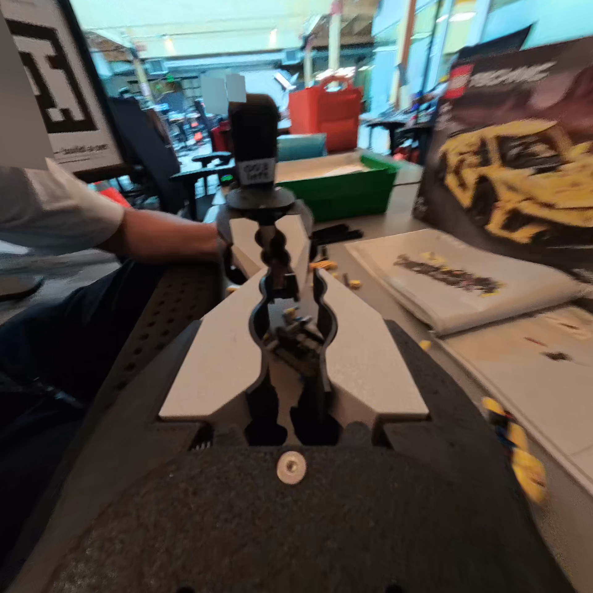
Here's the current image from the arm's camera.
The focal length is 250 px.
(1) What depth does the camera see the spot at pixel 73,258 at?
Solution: about 202.2 cm
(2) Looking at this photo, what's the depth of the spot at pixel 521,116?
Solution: about 33.7 cm
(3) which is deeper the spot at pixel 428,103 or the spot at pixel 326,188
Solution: the spot at pixel 428,103
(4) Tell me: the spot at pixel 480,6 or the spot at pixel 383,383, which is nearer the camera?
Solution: the spot at pixel 383,383
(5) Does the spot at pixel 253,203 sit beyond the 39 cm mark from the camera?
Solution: no
